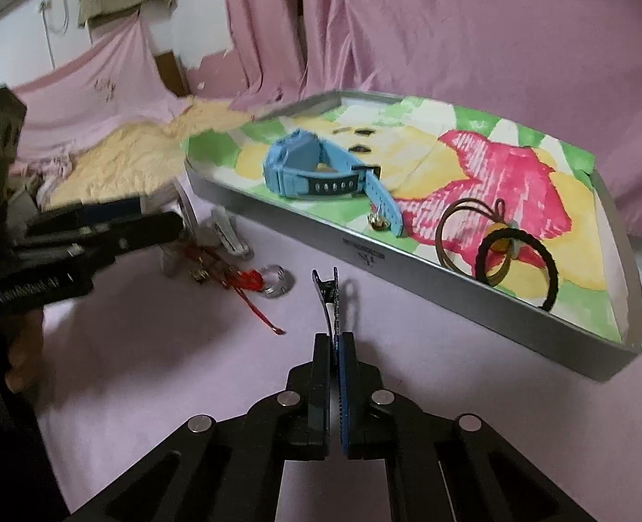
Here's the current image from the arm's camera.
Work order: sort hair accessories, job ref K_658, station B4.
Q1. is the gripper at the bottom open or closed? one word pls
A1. Closed

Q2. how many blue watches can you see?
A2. There is one blue watch.

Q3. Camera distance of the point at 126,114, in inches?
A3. 59.8

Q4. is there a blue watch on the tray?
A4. Yes, a blue watch is sitting on the tray.

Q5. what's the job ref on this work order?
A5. It's K_658.

